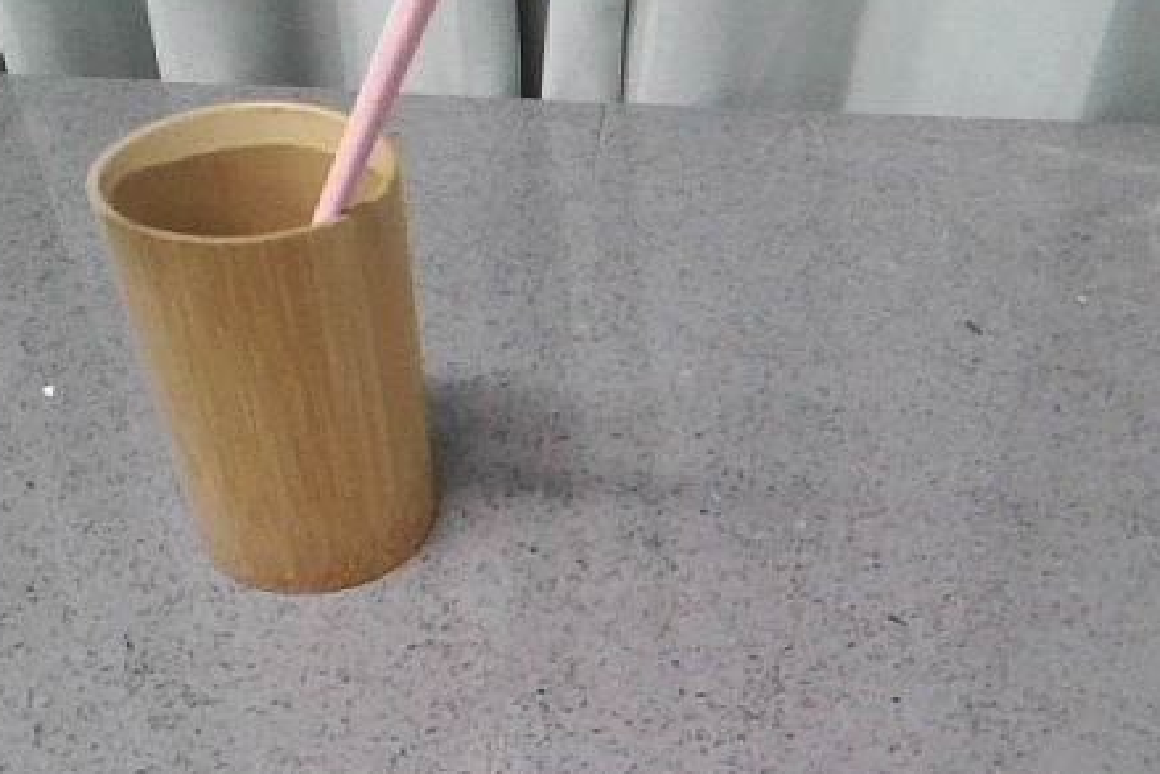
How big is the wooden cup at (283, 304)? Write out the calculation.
Real size ≈ 14.6 cm
Opposite edges: (220, 106), (370, 576)
Apparent size = √((370 − 220)² + (576 − 106)²) = 493 px
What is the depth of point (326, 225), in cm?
33.5
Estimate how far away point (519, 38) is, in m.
0.68
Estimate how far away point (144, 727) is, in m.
0.38
